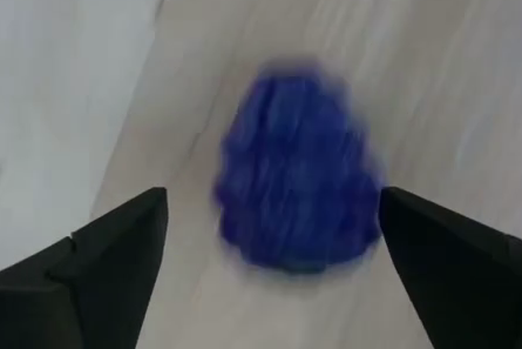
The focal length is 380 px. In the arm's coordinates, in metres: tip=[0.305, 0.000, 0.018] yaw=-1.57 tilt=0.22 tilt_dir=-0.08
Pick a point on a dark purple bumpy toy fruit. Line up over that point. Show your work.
Dark purple bumpy toy fruit: pixel (298, 183)
Spot straight below the gripper: (277, 207)
Gap right in the image ≈ 0.004 m
Gap up in the image ≈ 0.010 m
Image right, in the arm's axes = (cos(yaw), sin(yaw)) = (cos(-1.57), sin(-1.57)) = (0.001, -1.000)
Image up, in the arm's axes = (-sin(yaw), cos(yaw)) = (1.000, 0.001)
Move = gap right × image right + gap up × image up = 0.004 × (0.001, -1.000) + 0.010 × (1.000, 0.001) = (0.010, -0.004) m
Target = tip + move = (0.305, 0.000) + (0.010, -0.004) = (0.315, -0.004) m
Distance to move = √(0.010² + (-0.004)²) = 0.011 m
Lined up before the move (within 0.02 m)? 0.011 < 0.02, so yes
